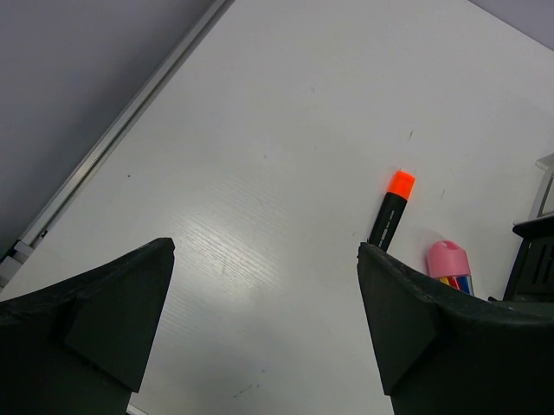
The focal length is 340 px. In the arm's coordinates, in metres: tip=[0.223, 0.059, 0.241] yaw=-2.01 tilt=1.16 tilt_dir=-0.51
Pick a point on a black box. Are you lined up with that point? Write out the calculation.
Black box: pixel (533, 259)
Going straight down, the gripper lands at: (238, 282)
Offset right in the image: about 0.338 m
Offset up in the image: about 0.028 m
Image right, in the arm's axes = (cos(yaw), sin(yaw)) = (cos(-2.01), sin(-2.01)) = (-0.425, -0.905)
Image up, in the arm's axes = (-sin(yaw), cos(yaw)) = (0.905, -0.425)
Move = offset right * image right + offset up * image up = 0.338 * (-0.425, -0.905) + 0.028 * (0.905, -0.425) = (-0.118, -0.318) m
Target = tip + move = (0.223, 0.059) + (-0.118, -0.318) = (0.105, -0.259) m
Length of the move = sqrt((-0.118)^2 + (-0.318)^2) = 0.339 m
Lined up (within 0.02 m)? 0.339 >= 0.02, so no
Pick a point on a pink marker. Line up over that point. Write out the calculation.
Pink marker: pixel (451, 264)
Going straight down, the gripper lands at: (238, 282)
Offset right in the image: about 0.230 m
Offset up in the image: about 0.019 m
Image right, in the arm's axes = (cos(yaw), sin(yaw)) = (cos(-2.01), sin(-2.01)) = (-0.425, -0.905)
Image up, in the arm's axes = (-sin(yaw), cos(yaw)) = (0.905, -0.425)
Move = offset right * image right + offset up * image up = 0.230 * (-0.425, -0.905) + 0.019 * (0.905, -0.425) = (-0.081, -0.216) m
Target = tip + move = (0.223, 0.059) + (-0.081, -0.216) = (0.142, -0.157) m
Length of the move = sqrt((-0.081)^2 + (-0.216)^2) = 0.231 m
Lined up already (within 0.02 m)? 0.231 >= 0.02, so no
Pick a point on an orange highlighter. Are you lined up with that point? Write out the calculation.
Orange highlighter: pixel (390, 212)
Going straight down, the gripper lands at: (238, 282)
Offset right in the image: about 0.175 m
Offset up in the image: about 0.082 m
Image right, in the arm's axes = (cos(yaw), sin(yaw)) = (cos(-2.01), sin(-2.01)) = (-0.425, -0.905)
Image up, in the arm's axes = (-sin(yaw), cos(yaw)) = (0.905, -0.425)
Move = offset right * image right + offset up * image up = 0.175 * (-0.425, -0.905) + 0.082 * (0.905, -0.425) = (0.000, -0.193) m
Target = tip + move = (0.223, 0.059) + (0.000, -0.193) = (0.223, -0.134) m
Length of the move = sqrt(0.000^2 + (-0.193)^2) = 0.193 m
Lined up (within 0.02 m)? 0.193 >= 0.02, so no
